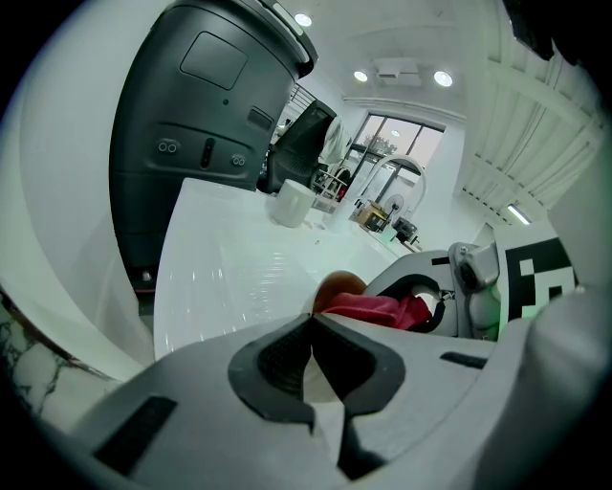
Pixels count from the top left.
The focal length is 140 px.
which one is more distant the white countertop at pixel (225, 272) or the spot at pixel (402, 134)
Answer: the spot at pixel (402, 134)
I need to know which is nearer the camera, the spot at pixel (258, 135) or the spot at pixel (273, 175).
Answer: the spot at pixel (258, 135)
I wonder if the spot at pixel (247, 174) is further away from the camera than the spot at pixel (362, 120). True or false?
Answer: false
How far is the spot at pixel (369, 163) from where the picture was taken?
Answer: 478.5cm
Tell me how far into the scene the spot at pixel (268, 288) sits, measured from the camera.
Answer: 17.8cm
Taking depth into account, what's the distance between the white countertop at pixel (225, 272) and the spot at pixel (273, 175)?
Answer: 79.5cm
